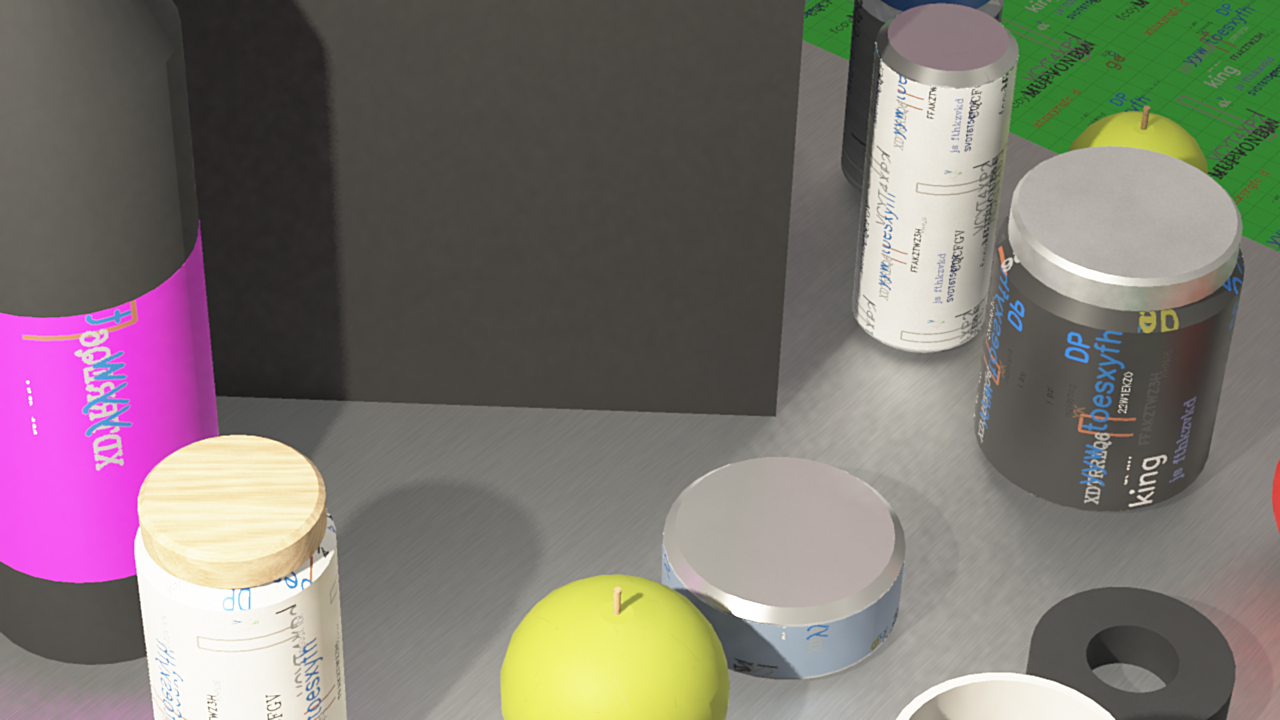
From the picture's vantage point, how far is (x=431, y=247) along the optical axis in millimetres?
1078

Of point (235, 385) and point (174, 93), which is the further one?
point (235, 385)

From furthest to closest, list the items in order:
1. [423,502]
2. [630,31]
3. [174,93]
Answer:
[423,502], [630,31], [174,93]

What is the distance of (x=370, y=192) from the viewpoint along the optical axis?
106.2 cm

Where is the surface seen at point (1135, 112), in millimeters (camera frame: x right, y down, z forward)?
(202, -101, 1196)

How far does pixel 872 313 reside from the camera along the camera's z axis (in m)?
1.15

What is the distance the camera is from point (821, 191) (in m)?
1.24

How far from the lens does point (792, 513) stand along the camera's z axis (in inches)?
40.66

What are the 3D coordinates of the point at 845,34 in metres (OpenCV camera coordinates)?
(0.180, -0.285, 2.569)

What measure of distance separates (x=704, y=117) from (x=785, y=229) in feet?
0.19

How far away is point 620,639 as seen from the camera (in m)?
0.94

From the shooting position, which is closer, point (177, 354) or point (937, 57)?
point (177, 354)

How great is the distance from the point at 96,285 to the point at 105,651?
16.0cm

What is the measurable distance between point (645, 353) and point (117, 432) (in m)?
0.23

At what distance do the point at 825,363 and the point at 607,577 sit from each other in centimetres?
21.6

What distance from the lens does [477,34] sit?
1.02 metres

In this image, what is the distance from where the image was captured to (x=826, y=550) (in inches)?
40.11
